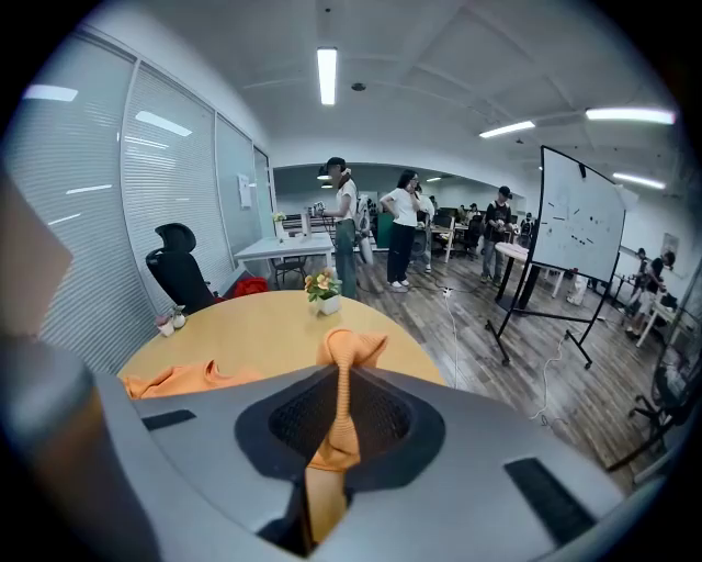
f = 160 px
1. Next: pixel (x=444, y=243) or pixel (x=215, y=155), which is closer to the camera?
pixel (x=215, y=155)
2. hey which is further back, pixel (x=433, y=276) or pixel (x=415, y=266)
pixel (x=415, y=266)
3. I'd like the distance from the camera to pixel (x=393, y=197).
1.9 meters
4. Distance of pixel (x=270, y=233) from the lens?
3.0 meters
